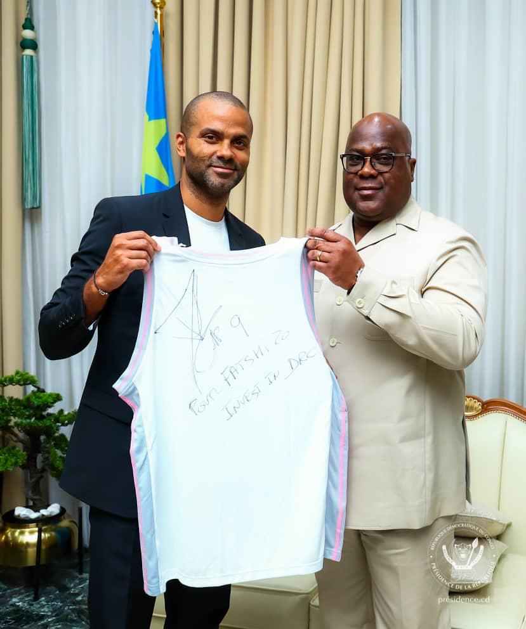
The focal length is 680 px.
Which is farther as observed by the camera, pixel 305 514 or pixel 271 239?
pixel 271 239

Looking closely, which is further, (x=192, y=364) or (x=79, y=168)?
(x=79, y=168)

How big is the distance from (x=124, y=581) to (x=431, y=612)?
74 centimetres

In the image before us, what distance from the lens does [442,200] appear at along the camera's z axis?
9.63 feet

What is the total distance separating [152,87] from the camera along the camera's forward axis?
124 inches

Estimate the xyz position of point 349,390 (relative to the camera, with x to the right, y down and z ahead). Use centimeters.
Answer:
(21, 18, 164)

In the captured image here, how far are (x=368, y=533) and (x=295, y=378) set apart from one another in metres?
0.44

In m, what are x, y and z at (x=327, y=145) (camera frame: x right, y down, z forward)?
(0.28, -0.74, 2.96)

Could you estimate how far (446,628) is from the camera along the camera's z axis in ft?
5.59

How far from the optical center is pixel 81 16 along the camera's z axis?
345 cm

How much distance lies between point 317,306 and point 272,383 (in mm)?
307

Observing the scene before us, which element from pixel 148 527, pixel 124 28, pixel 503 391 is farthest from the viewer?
pixel 124 28

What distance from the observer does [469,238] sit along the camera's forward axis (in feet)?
5.45

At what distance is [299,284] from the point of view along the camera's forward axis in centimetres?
158

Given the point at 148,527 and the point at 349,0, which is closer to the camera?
the point at 148,527

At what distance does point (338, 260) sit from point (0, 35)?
8.79ft

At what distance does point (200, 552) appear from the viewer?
1.49 m

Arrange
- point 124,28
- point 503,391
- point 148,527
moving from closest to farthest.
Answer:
point 148,527
point 503,391
point 124,28

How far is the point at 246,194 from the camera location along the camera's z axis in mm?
3160

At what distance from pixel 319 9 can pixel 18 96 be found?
156cm

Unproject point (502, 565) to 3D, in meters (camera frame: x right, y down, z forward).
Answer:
(0.78, 0.82, 2.21)

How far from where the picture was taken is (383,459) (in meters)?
1.59

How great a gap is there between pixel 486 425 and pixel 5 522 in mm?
2141
